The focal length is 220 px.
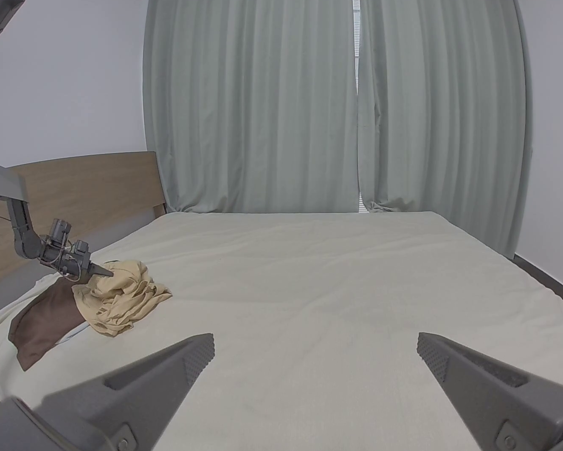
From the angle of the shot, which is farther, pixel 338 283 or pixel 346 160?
pixel 346 160

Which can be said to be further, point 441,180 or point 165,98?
point 165,98

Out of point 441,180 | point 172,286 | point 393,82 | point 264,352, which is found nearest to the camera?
point 264,352

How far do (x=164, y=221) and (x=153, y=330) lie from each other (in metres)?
1.079

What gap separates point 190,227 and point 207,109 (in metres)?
0.799

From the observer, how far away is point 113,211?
116.6 cm

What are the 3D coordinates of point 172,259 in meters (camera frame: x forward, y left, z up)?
(0.858, 0.447, -0.135)

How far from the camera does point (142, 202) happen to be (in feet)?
4.600

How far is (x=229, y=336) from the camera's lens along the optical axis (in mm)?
465

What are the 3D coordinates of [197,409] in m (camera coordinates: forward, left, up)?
(0.295, 0.152, -0.303)

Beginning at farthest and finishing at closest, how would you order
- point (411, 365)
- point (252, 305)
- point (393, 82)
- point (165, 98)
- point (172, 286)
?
point (165, 98) > point (393, 82) > point (172, 286) > point (252, 305) > point (411, 365)

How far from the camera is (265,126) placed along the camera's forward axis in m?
1.363

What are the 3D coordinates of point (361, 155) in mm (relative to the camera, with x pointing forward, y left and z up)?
(1298, -499, 448)

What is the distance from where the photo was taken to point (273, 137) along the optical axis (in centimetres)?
137.3

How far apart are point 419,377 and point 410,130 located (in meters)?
1.345

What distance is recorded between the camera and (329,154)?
1.339 m

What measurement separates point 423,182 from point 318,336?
131.7cm

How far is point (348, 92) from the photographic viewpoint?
1183 mm

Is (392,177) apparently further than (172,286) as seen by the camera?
Yes

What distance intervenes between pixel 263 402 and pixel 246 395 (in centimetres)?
3.5

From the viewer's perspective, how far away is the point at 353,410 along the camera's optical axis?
0.873 feet

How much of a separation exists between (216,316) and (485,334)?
2.118 feet

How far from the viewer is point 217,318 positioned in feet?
1.731
